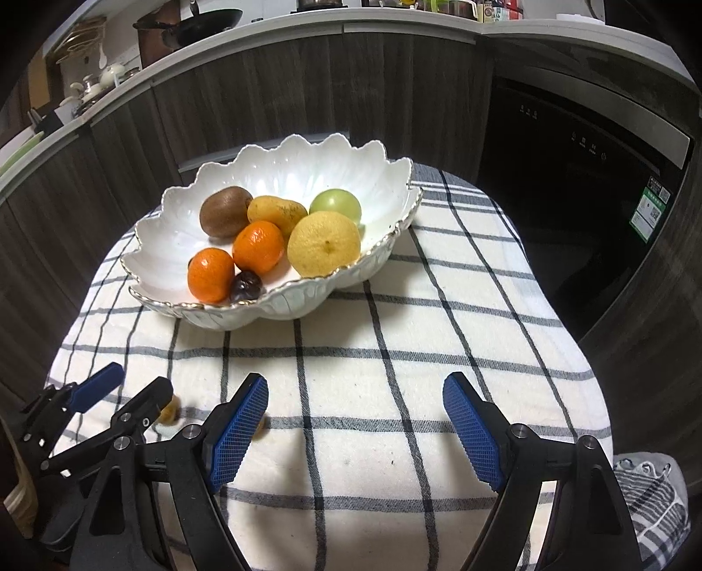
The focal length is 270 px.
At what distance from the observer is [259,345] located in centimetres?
19.4

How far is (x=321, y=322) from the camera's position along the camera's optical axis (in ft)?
0.674

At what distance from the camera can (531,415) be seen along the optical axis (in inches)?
5.62

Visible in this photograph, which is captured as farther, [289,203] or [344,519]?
[289,203]

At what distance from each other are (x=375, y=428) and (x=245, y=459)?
3.31 inches

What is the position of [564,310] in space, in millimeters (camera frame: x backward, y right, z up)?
(-416, 411, -16)

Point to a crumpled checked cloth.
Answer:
(650, 496)

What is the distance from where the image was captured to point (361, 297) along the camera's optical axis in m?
0.218

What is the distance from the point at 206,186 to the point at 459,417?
0.350 metres

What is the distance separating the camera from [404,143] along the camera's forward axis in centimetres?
69.1

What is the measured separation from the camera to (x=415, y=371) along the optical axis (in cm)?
17.4

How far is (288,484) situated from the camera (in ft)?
0.423

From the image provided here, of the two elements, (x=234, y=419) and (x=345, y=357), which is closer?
(x=234, y=419)

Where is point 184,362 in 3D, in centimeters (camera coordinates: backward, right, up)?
(-18.4, -13.8, -4.9)

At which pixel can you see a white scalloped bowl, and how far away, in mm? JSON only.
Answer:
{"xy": [285, 163], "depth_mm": 308}

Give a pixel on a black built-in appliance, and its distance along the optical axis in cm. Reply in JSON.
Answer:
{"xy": [571, 176], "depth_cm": 32.9}

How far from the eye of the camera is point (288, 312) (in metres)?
0.156

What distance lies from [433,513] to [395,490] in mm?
28

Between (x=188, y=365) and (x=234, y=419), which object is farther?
(x=188, y=365)

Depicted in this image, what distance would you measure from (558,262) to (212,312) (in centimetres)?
57.1
